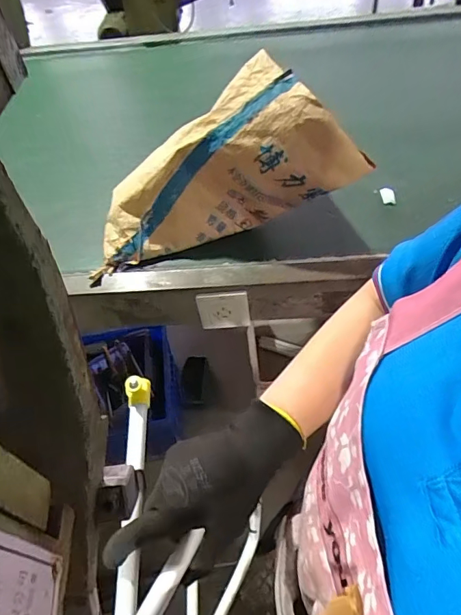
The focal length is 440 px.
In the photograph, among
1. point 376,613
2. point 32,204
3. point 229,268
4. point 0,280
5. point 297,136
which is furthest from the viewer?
point 32,204

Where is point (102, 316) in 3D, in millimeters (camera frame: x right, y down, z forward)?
(-234, 17, 803)

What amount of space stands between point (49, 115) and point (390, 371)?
127.1 centimetres

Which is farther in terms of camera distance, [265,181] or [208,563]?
[265,181]

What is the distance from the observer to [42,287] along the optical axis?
15.7 centimetres

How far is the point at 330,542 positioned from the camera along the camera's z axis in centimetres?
28.4

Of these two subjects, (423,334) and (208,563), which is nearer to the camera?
(423,334)

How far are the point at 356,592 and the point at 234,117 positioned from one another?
0.674 meters

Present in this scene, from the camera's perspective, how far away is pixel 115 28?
217.8 centimetres

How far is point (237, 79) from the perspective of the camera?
777 mm

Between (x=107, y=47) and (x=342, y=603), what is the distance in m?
1.878

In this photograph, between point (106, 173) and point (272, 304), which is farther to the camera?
point (106, 173)

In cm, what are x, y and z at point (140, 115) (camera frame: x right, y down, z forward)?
(-25.2, -53.7, 123.1)

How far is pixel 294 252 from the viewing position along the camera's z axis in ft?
2.884

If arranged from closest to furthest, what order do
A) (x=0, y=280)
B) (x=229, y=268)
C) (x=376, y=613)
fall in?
(x=0, y=280), (x=376, y=613), (x=229, y=268)

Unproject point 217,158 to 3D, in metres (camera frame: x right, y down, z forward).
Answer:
(-0.023, -0.253, 0.747)

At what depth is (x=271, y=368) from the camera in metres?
1.761

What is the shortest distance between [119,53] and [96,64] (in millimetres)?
194

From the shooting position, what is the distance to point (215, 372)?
5.884 ft

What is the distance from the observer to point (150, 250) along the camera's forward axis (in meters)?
0.810

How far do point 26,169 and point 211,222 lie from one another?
1.827 feet

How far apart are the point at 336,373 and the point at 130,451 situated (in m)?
0.212

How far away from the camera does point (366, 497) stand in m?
0.216
